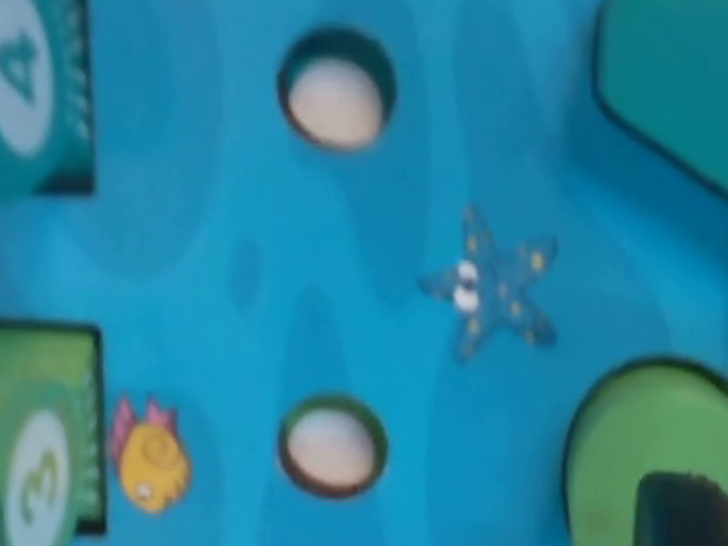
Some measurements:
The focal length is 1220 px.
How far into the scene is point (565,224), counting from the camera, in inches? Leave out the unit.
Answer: 5.0
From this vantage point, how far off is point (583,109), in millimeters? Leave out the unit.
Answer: 124
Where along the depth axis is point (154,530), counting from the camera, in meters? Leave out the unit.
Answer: 0.142
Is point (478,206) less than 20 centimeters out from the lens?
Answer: yes
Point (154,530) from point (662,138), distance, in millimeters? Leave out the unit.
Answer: 72
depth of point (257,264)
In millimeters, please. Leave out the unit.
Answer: 133
